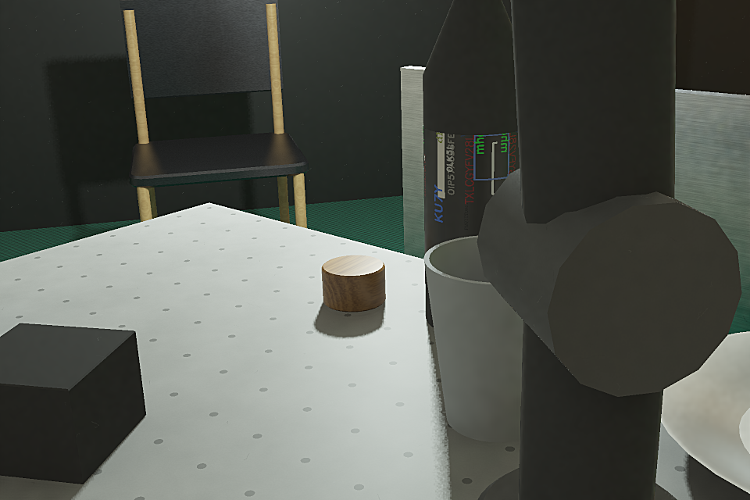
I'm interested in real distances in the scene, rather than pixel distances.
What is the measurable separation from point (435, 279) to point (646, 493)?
0.564 feet

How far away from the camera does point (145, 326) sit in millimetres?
691

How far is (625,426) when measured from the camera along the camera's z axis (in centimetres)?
34.8

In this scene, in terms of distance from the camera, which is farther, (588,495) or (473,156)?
(473,156)

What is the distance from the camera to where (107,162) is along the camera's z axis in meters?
3.303

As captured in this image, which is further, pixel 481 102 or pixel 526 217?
pixel 481 102

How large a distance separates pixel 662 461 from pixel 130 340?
31.4 centimetres

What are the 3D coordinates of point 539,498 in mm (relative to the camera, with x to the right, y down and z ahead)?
(68, 103, 371)

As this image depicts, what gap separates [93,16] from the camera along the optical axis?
313.3 cm

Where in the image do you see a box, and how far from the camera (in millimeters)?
[66, 399], 472 millimeters

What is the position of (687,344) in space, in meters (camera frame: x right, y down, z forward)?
(0.114, 0.035, 0.327)

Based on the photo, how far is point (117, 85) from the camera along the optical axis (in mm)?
3224

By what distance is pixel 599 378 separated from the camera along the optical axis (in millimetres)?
324

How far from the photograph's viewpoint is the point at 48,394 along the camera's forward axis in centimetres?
47.3

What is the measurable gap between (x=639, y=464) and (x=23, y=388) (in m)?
0.316

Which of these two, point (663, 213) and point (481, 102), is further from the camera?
point (481, 102)

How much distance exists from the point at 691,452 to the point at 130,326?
42.5 centimetres

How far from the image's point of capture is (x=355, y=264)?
71.9 cm
